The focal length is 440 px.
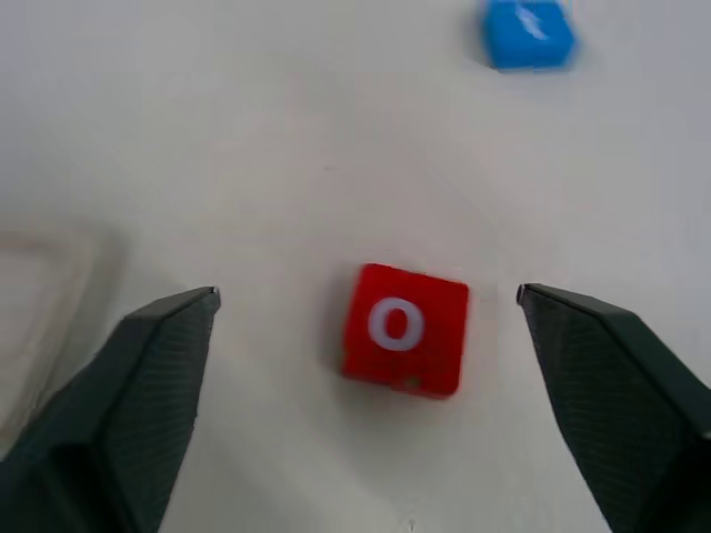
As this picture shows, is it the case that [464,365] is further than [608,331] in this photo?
Yes

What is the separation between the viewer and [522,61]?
16.8 cm

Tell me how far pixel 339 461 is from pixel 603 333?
73mm

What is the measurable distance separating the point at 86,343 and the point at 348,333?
7.8cm

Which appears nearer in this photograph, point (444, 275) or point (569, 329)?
point (569, 329)

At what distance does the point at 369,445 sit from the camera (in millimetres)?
115

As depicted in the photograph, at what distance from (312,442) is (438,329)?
0.045 m

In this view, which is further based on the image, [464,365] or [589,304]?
[464,365]

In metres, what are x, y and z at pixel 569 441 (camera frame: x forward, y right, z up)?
(0.081, 0.041, -0.033)

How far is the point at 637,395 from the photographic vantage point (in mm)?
63

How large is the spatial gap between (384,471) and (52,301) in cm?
11.1

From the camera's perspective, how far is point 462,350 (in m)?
0.118

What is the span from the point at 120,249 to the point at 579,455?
13.7 cm

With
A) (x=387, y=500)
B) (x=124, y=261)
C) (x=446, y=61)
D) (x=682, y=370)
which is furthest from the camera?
(x=446, y=61)

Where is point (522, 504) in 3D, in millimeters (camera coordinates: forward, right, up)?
(101, 41, -56)

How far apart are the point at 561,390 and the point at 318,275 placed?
0.075 metres

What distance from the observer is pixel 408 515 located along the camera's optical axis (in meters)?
0.108

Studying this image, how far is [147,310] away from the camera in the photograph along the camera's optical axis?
3.15 inches

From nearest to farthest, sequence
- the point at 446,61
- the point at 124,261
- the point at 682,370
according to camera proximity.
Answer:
1. the point at 682,370
2. the point at 124,261
3. the point at 446,61

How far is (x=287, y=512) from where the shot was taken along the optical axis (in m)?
0.107

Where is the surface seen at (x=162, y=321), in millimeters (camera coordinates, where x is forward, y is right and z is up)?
(74, -32, -9)

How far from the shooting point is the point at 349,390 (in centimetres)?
12.1

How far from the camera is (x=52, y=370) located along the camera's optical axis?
0.410 ft
